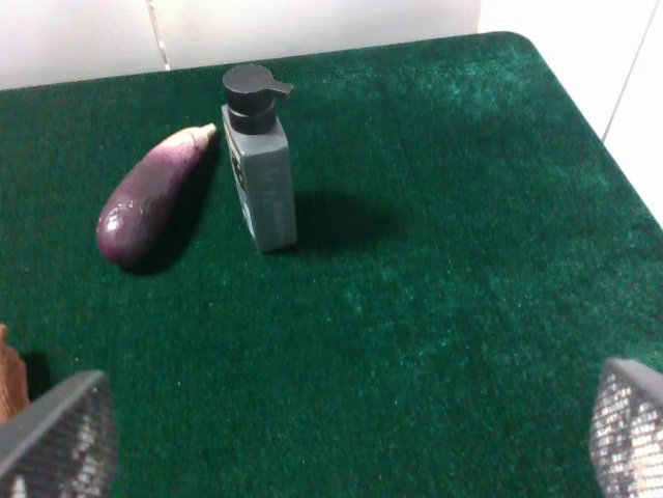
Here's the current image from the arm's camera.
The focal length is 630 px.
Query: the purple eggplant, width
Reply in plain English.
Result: I'd say 0.041 metres.
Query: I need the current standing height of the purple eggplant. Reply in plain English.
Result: I'd say 0.043 metres.
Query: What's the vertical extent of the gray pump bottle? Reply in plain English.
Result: I'd say 0.139 metres.
